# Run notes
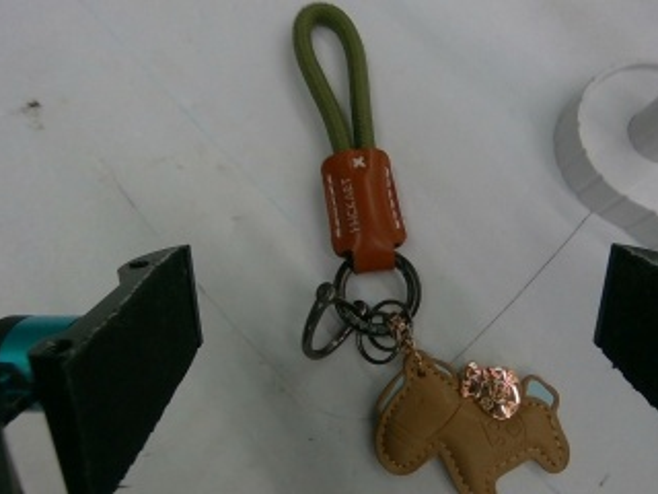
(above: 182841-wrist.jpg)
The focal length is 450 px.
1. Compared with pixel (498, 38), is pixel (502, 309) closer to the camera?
yes
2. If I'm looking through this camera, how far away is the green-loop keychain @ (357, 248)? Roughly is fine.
approx. 0.14 m
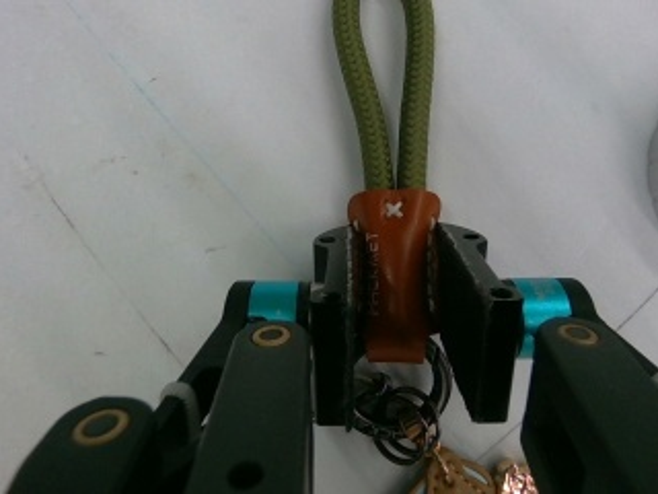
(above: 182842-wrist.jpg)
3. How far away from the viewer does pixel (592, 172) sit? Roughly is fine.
approx. 0.11 m
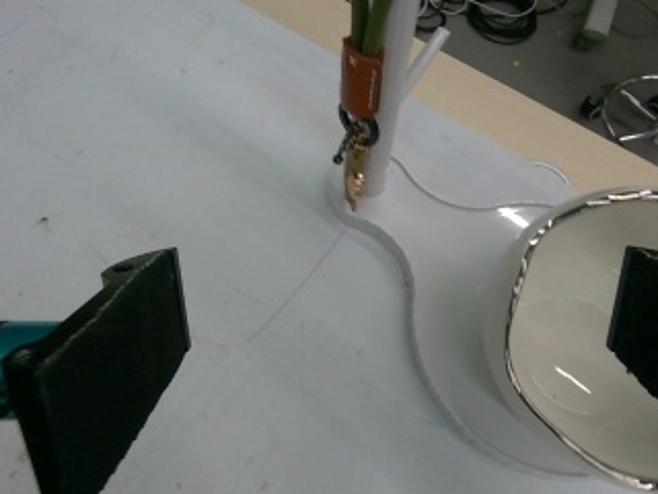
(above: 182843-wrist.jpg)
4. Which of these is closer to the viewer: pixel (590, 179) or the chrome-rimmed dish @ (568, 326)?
the chrome-rimmed dish @ (568, 326)
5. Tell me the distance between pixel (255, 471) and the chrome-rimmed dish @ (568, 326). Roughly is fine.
approx. 0.19 m
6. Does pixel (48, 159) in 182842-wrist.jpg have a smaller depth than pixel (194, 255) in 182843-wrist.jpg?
yes
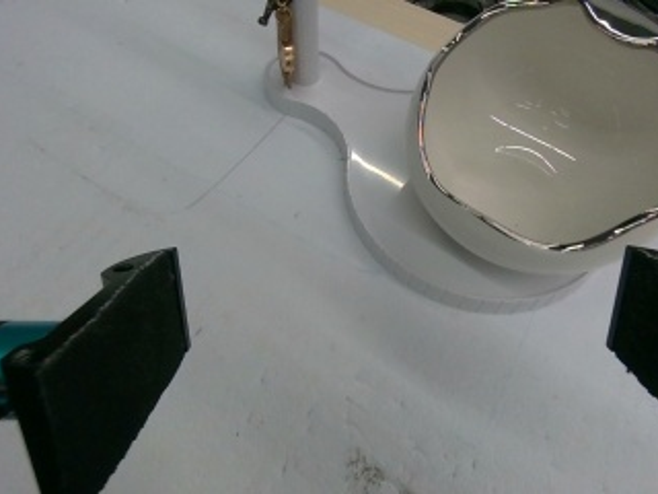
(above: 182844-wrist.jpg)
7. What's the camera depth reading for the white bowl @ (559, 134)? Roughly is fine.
approx. 0.24 m
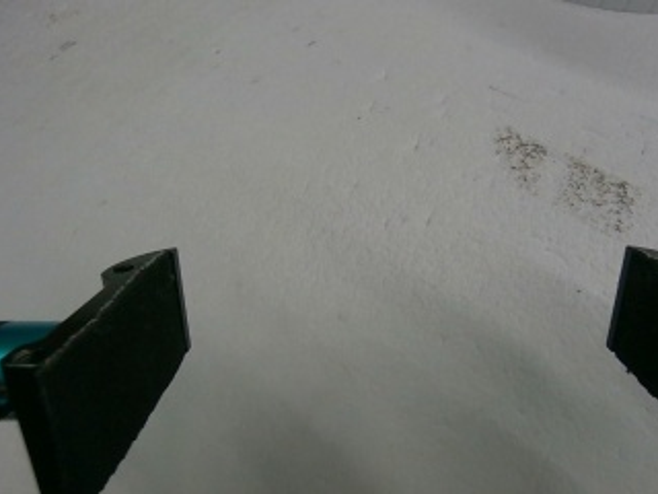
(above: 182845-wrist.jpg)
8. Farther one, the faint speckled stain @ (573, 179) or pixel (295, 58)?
pixel (295, 58)
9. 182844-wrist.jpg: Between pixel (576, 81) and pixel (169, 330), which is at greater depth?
pixel (576, 81)
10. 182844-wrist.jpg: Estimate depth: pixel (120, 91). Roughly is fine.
approx. 0.32 m
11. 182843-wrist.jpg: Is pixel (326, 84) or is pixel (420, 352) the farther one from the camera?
pixel (326, 84)
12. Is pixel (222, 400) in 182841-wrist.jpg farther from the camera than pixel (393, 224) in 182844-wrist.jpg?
no
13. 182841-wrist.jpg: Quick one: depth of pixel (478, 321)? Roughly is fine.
approx. 0.14 m
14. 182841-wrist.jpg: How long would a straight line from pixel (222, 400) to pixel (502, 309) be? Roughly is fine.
approx. 0.09 m
